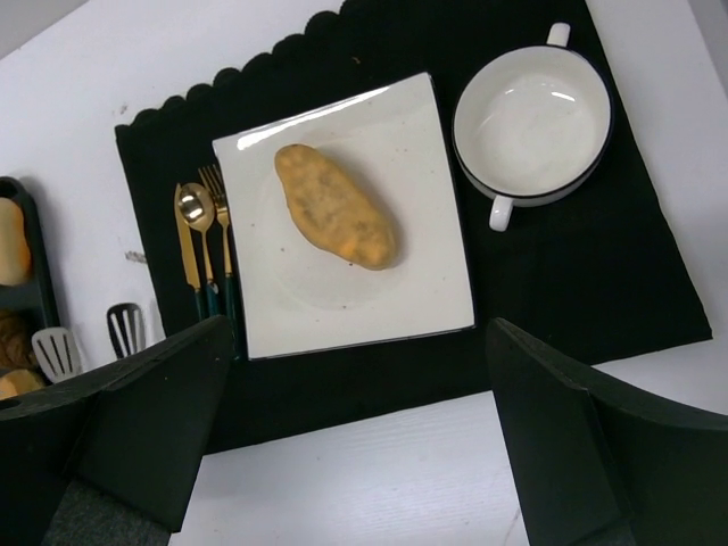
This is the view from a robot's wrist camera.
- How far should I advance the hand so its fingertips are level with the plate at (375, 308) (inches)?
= 5.5
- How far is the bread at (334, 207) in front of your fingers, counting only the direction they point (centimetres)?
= 18.8
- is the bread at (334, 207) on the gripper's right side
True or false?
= False.
